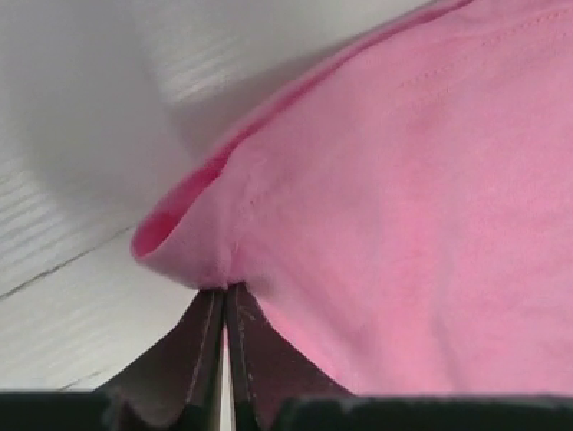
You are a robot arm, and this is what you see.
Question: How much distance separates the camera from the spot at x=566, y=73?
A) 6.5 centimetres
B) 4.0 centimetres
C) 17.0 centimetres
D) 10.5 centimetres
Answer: C) 17.0 centimetres

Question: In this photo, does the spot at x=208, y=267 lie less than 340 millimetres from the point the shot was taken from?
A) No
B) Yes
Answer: B) Yes

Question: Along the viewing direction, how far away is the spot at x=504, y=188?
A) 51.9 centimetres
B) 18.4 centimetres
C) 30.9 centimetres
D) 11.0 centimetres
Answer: B) 18.4 centimetres

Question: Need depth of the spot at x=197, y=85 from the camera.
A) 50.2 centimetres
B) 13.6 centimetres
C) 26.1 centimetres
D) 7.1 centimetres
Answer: B) 13.6 centimetres

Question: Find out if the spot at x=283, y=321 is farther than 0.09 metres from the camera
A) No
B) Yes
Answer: B) Yes

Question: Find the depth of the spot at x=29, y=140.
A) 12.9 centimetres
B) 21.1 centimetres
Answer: A) 12.9 centimetres

